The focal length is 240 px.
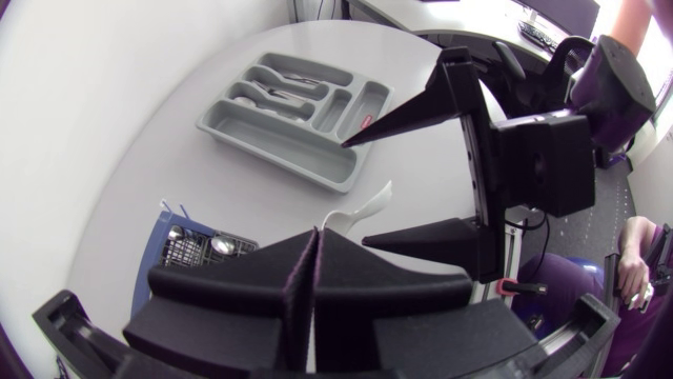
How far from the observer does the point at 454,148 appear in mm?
454

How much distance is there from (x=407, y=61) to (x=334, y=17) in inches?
36.25

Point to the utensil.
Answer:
[359, 214]

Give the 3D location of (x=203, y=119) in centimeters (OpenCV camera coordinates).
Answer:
(-26.8, -11.3, 46.1)

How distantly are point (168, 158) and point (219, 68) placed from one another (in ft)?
1.110

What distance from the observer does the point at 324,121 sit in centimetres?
48.7

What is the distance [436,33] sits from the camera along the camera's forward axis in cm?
74.2

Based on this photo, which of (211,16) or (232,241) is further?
(211,16)

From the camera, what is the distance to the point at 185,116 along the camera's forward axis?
554mm

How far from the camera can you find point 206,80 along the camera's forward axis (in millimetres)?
627

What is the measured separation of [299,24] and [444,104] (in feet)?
2.714

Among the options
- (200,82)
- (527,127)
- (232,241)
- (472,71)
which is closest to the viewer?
(527,127)

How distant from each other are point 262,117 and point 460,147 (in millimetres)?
424

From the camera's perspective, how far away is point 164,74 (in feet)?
1.887

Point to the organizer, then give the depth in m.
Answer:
(276,137), 0.488 m

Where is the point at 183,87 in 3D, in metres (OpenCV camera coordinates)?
(-0.453, -0.265, 0.624)

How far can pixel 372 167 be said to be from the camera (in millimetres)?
443

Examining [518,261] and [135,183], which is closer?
[518,261]

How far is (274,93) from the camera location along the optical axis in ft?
1.793
